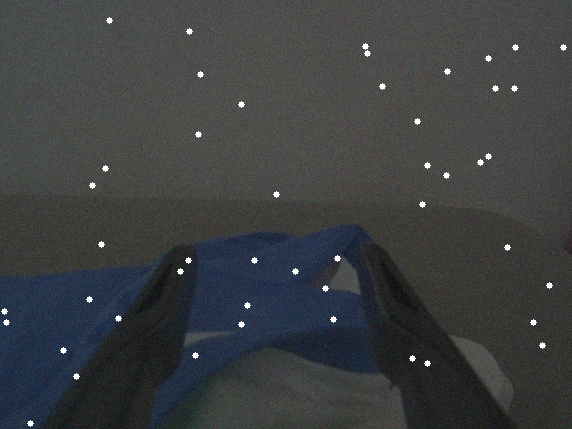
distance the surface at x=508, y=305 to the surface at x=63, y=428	40.0cm
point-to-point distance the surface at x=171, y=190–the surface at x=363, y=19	33.8cm
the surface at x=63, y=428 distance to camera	6.0cm
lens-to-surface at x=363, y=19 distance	52.3cm
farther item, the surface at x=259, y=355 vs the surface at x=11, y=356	The surface at x=11, y=356
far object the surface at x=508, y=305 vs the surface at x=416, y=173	The surface at x=416, y=173
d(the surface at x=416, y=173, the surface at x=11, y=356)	63.7cm
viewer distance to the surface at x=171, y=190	56.6cm
